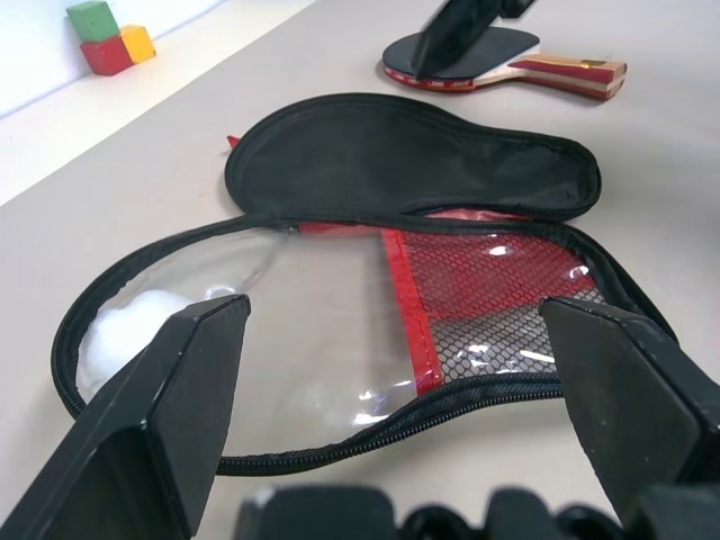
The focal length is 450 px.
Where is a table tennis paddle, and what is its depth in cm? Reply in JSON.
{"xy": [503, 55], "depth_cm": 44.7}
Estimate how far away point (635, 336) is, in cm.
7.2
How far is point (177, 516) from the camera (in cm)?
6.5
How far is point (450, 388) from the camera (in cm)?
17.3
